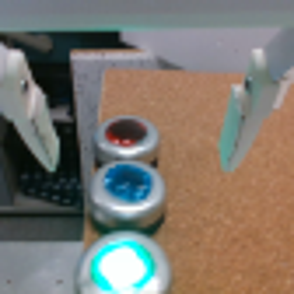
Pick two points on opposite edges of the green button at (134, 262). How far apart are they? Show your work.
Physical span ≈ 6.0 cm
Endpoints: (82, 262), (166, 262)
Span in the image = 166 − 82 = 84 px
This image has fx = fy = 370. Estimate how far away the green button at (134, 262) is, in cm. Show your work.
Distance = focal length × physical span ÷ span in the image = 370 × 6.0 ÷ 84 = 26.4 cm
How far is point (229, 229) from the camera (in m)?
0.338
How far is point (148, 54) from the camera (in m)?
1.168
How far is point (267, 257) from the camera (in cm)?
31.7
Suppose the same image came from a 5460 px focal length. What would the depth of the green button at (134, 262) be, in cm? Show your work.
Distance = focal length × physical span ÷ span in the image = 5460 × 6.0 ÷ 84 = 390.0 cm
